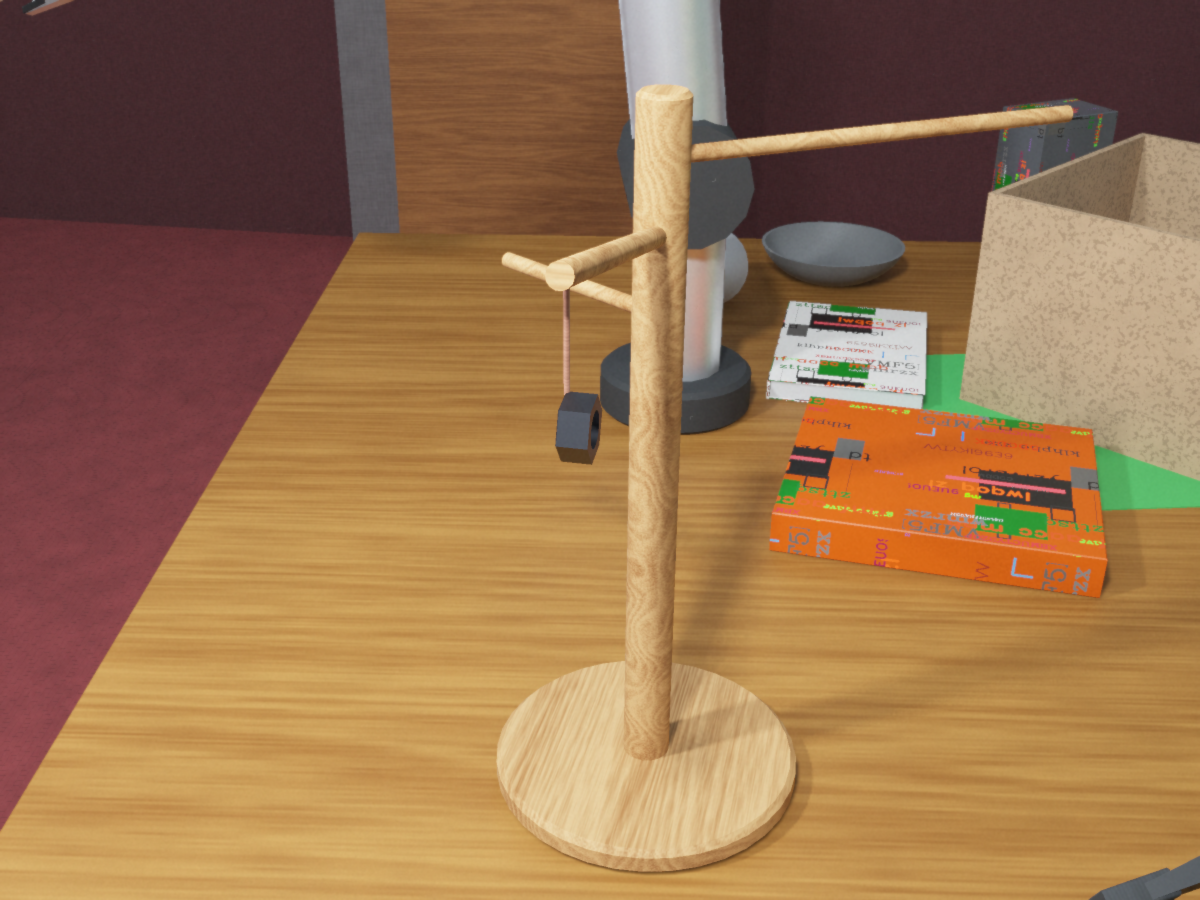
In this image, the depth of the box seen at (x=944, y=496) is roughly 88.3 cm.
In camera coordinates, the nut seen at (x=578, y=427) has a depth of 41.1 cm.
The distance between the camera and the bowl seen at (x=832, y=252) comes out to 138.3 cm.
Comparing the surface at (x=1148, y=507) and the book seen at (x=850, y=355), the more distant object is the book seen at (x=850, y=355).
From the viewpoint of this photo, the surface at (x=972, y=33) is 317.4 cm away.
Looking through the camera, the surface at (x=727, y=378) is about 103.6 cm away.
